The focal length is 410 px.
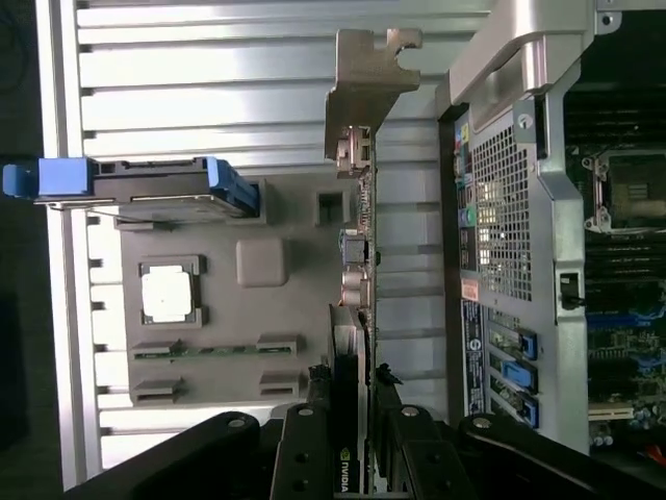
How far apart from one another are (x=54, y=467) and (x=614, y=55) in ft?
5.576

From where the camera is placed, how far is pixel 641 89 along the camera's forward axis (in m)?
0.364

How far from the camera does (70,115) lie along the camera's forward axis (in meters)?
0.381

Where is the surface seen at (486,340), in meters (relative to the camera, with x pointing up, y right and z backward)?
(-0.077, 0.139, -0.367)

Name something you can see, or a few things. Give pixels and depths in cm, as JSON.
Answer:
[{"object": "gpu", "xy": [354, 281], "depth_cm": 15.2}]

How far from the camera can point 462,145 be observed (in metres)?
0.349

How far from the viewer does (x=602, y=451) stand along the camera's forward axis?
1.209 ft

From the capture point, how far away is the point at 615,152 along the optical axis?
36.7 cm

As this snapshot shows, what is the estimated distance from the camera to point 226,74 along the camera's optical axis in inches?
15.00

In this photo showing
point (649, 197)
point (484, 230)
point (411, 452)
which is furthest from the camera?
point (649, 197)

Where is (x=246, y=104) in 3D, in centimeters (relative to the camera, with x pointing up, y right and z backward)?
(14.0, -8.0, -38.2)

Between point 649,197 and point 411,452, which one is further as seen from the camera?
point 649,197

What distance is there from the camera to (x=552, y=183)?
0.742 feet

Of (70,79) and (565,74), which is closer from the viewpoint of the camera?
(565,74)

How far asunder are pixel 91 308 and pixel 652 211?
527 mm

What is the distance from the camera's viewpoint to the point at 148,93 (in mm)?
383

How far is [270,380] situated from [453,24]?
0.368 meters

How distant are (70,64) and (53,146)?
0.079 m
